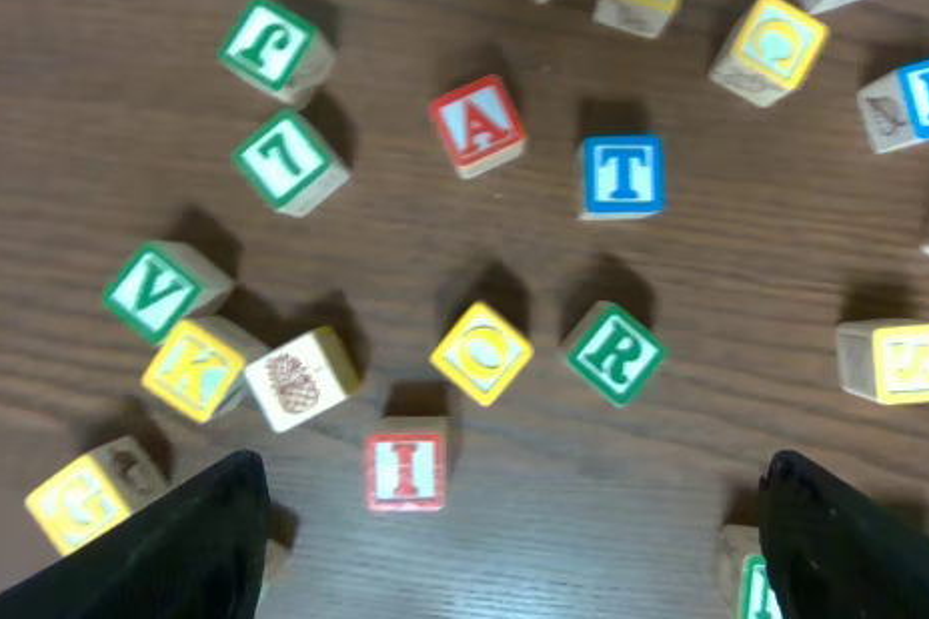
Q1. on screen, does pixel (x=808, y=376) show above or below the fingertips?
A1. above

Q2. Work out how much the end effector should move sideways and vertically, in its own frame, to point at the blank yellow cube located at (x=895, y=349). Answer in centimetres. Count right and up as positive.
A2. (15.3, -7.1)

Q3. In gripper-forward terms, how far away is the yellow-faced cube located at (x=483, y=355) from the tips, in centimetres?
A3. 13.9

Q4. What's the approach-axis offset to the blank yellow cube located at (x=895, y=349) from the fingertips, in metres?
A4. 0.142

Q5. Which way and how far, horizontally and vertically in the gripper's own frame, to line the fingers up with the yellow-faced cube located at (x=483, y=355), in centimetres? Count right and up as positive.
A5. (-0.9, -7.2)

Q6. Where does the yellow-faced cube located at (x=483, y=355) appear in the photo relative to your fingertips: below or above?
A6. above

